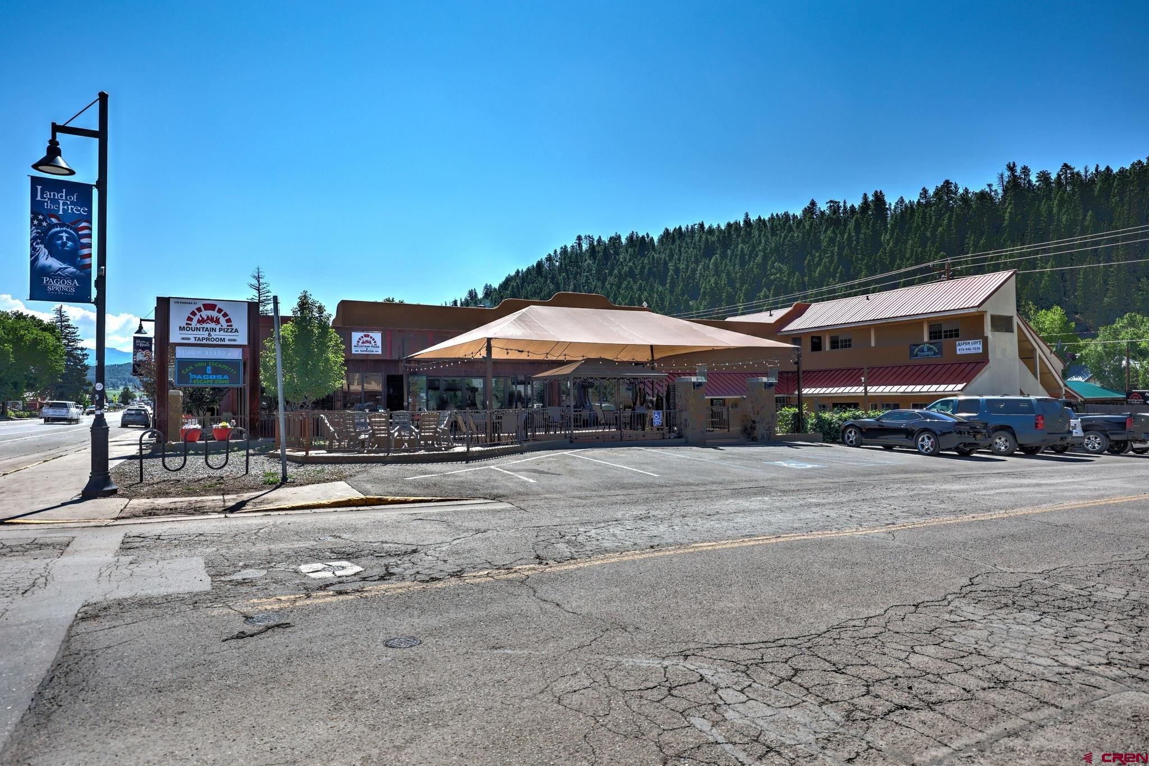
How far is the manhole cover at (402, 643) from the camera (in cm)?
479.3
